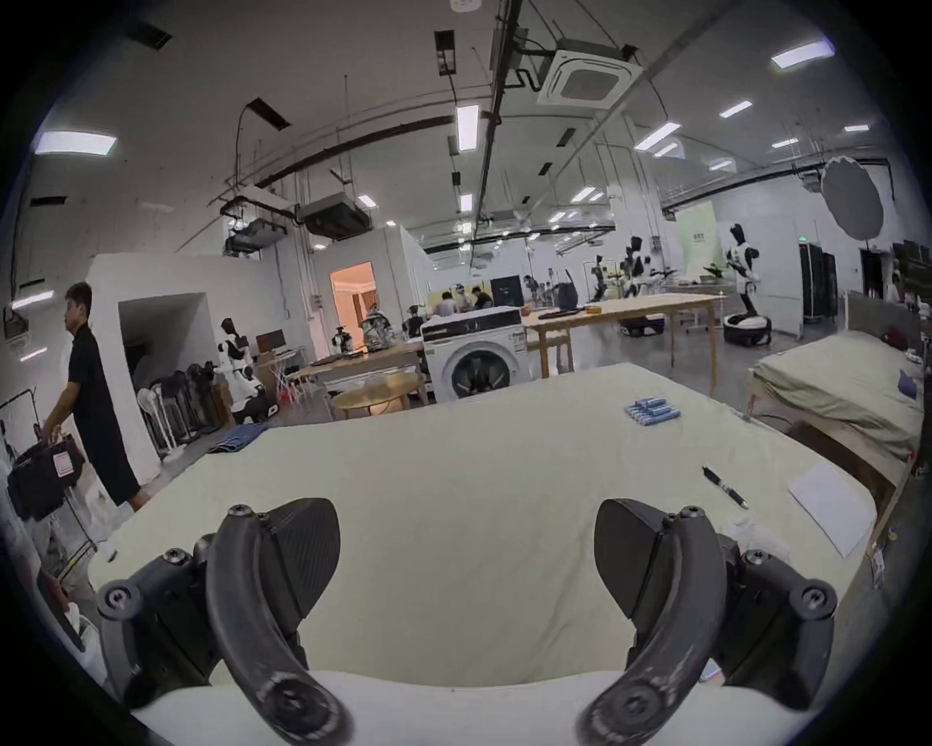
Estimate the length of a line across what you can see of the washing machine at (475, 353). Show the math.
Real size: about 59.0 cm
Edges: (426, 361), (526, 345)
Apparent size = sqrt((526 - 426)^2 + (361 - 345)^2) = 101 px
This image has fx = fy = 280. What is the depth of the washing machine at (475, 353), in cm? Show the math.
Depth = focal length * real size / apparent size = 280 * 59.0 / 101 = 163.6 cm
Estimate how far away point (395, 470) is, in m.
0.690
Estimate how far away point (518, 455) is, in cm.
65.0
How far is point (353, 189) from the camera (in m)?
6.594
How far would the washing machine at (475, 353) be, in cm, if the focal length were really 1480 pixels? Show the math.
Depth = focal length * real size / apparent size = 1480 * 59.0 / 101 = 864.6 cm
